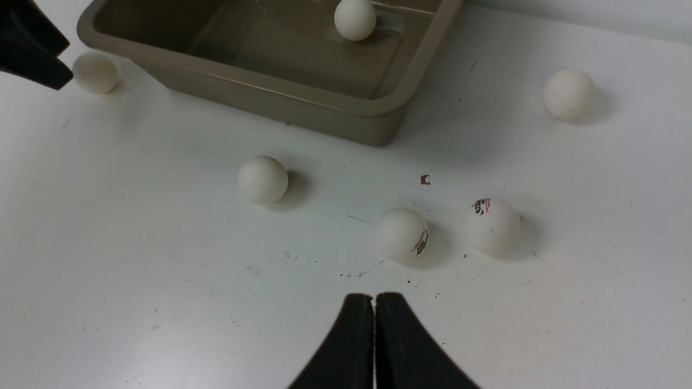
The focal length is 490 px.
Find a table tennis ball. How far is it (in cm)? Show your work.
Position in the image: (263, 176)
Opposite edges: (248, 161), (278, 199)
Apparent size = sqrt((278 - 248)^2 + (199 - 161)^2) = 48 px
Real size: about 3.8 cm
Depth = focal length * real size / apparent size = 490 * 3.8 / 48 = 38.8 cm
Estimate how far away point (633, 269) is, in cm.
34.6
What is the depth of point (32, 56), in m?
0.407
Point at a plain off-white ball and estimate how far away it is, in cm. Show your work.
Position in the image: (568, 89)
Opposite edges: (560, 119), (576, 69)
Apparent size = sqrt((576 - 560)^2 + (119 - 69)^2) = 52 px
Real size: about 4.0 cm
Depth = focal length * real size / apparent size = 490 * 4.0 / 52 = 37.7 cm
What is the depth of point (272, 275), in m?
0.380
